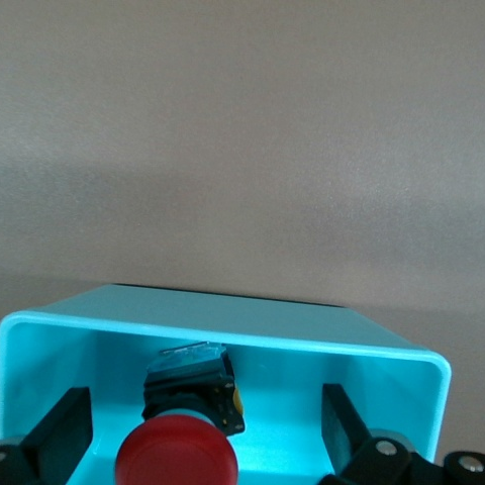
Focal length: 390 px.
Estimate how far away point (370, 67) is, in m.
0.178
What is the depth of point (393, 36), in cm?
17.6
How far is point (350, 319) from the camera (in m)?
0.165
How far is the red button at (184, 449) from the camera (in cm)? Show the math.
Real size ≈ 3.4 cm
Edges: (119, 449), (232, 449)
Size in pixels = 232 - 119 = 113 px
Depth = focal length * real size / size in pixels = 390 * 3.4 / 113 = 11.7 cm
